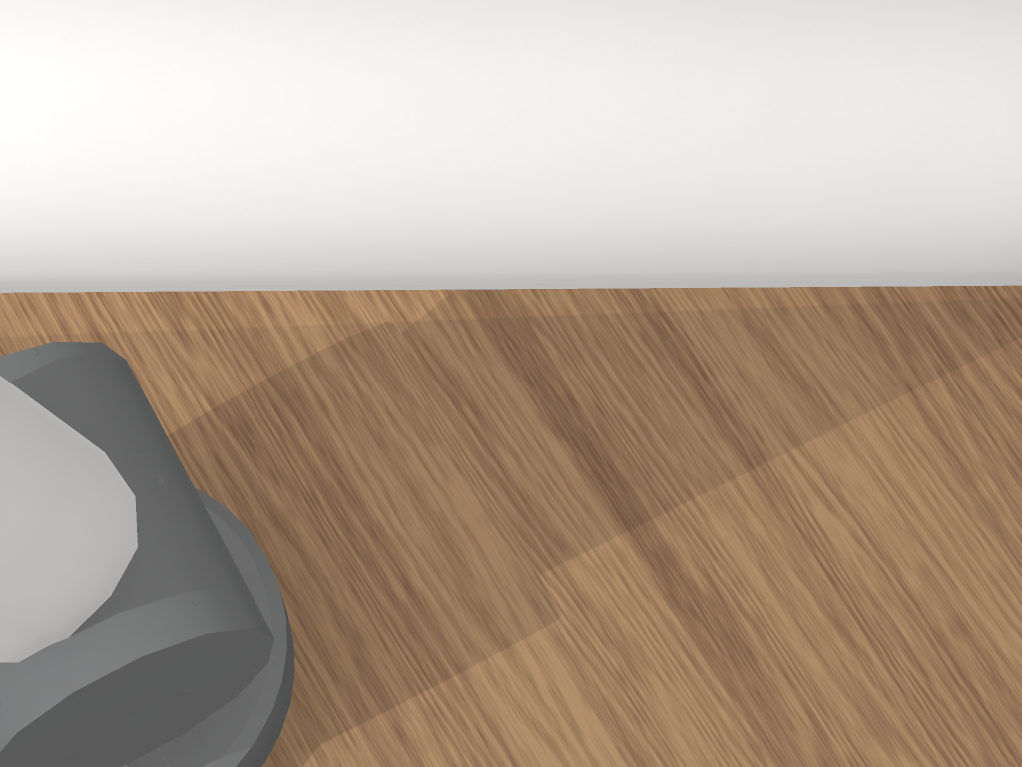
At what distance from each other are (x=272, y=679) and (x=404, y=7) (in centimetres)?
38.8

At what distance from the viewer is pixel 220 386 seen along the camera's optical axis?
31.93 inches

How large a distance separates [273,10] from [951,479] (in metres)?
0.46

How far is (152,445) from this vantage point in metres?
0.67

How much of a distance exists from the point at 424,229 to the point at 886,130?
0.245ft

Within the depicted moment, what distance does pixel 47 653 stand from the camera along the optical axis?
63.4cm

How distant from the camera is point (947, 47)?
414mm

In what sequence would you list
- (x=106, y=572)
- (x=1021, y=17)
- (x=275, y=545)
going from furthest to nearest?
1. (x=275, y=545)
2. (x=106, y=572)
3. (x=1021, y=17)

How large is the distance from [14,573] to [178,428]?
0.22 m

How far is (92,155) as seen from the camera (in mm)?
371

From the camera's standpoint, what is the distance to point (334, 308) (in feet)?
2.69

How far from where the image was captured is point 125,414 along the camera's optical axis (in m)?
0.67

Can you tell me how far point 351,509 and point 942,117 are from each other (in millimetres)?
407

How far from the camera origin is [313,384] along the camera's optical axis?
811mm

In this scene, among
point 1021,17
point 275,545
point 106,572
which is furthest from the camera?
point 275,545

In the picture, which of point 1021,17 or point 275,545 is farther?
point 275,545

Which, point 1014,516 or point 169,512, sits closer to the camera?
point 169,512

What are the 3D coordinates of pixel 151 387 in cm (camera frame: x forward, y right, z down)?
(81.1, -11.1, 0.1)

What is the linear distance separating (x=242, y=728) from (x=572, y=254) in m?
0.36

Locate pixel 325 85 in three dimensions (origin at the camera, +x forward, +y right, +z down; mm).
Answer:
(380, -27, -43)

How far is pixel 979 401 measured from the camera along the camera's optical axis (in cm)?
80.8

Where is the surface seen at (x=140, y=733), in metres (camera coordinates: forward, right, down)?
(0.686, -0.096, 0.091)

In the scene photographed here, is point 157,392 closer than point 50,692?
No
